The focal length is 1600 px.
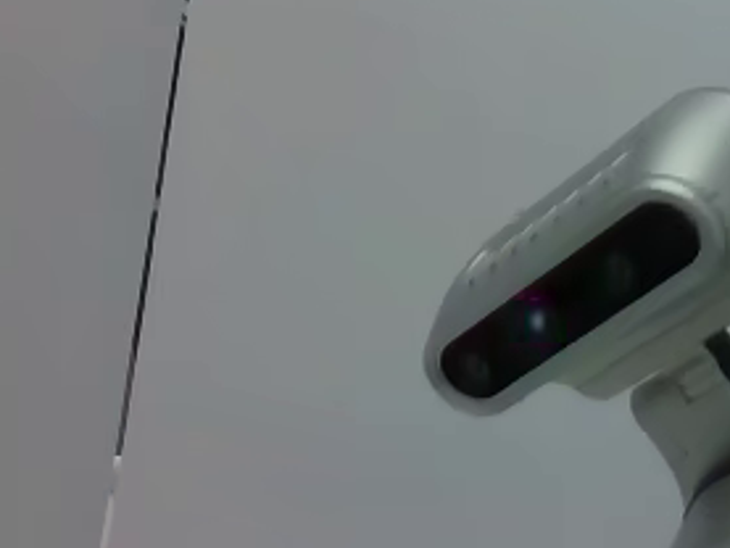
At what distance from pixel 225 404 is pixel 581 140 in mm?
230

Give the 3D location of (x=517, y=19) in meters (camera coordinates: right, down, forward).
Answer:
(0.082, -0.137, 0.853)

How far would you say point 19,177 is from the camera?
0.740 m

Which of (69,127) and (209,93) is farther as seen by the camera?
(209,93)

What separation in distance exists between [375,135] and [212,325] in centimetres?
13.2

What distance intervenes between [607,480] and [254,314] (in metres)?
0.204

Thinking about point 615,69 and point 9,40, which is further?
point 615,69

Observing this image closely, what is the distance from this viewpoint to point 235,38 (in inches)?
34.93

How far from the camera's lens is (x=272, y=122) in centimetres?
87.2

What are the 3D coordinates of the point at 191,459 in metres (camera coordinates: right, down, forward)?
(-0.088, 0.095, 0.845)

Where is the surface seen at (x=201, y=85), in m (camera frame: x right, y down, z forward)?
(-0.089, -0.103, 0.885)

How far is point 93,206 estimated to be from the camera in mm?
812

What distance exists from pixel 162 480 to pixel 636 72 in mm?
324

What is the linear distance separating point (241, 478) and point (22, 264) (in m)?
0.168

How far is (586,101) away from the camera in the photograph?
83.3 centimetres

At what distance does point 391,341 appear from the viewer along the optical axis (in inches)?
32.78

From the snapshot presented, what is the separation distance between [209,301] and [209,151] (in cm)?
8.3

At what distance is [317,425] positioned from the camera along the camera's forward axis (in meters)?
0.833

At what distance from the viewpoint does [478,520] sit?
2.640 ft

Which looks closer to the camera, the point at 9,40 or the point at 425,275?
the point at 9,40

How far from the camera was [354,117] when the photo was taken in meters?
0.862
